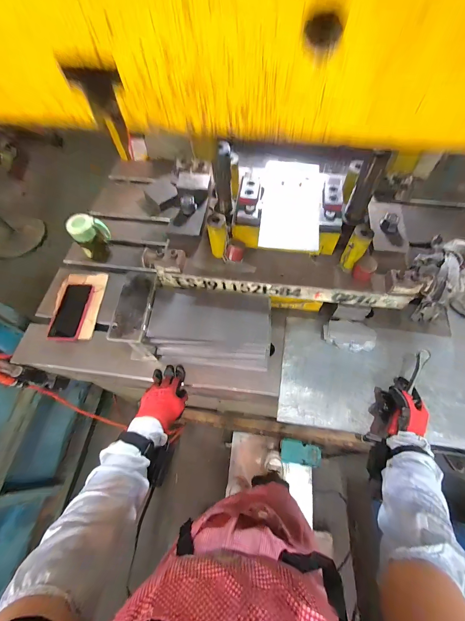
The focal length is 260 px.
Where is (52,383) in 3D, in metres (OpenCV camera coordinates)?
(-0.491, 0.202, 0.743)

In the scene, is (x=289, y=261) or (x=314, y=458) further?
(x=314, y=458)

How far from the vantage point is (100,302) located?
2.449 ft

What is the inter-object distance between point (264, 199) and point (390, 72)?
17.43 inches

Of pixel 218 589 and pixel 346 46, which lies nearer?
pixel 346 46

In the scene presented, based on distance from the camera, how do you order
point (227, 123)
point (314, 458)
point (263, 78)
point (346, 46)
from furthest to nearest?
point (314, 458), point (227, 123), point (263, 78), point (346, 46)

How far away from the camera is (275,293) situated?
2.029 ft

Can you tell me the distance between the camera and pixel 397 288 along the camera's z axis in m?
0.540

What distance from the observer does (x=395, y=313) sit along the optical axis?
0.672 metres

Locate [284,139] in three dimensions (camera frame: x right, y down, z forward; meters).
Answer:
(0.040, -0.129, 0.203)

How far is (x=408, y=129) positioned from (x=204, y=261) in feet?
1.568

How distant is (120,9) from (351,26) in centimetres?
12.9

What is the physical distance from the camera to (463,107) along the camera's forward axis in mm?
167

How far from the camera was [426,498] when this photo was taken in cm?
34.9

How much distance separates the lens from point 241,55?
0.543 feet

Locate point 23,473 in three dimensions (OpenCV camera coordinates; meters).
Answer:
(-0.902, 0.711, 1.166)

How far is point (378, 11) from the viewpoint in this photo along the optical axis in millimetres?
139

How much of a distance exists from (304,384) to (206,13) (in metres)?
0.597

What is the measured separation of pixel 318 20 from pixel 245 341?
507 mm

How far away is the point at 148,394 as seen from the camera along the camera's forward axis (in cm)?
54.3

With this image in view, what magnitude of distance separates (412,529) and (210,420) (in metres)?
1.136

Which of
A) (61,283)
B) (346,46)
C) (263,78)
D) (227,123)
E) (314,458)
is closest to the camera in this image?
(346,46)

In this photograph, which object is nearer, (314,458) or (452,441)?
(452,441)
